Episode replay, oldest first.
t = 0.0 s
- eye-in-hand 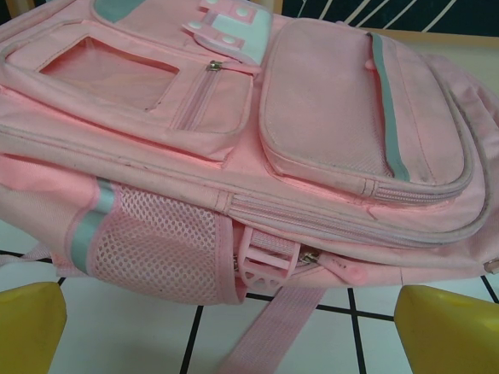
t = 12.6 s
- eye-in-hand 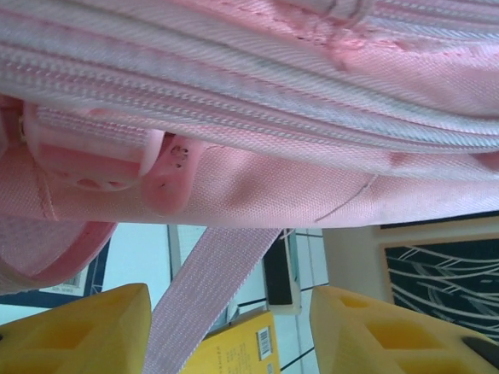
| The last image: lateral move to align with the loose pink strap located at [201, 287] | left 1cm |
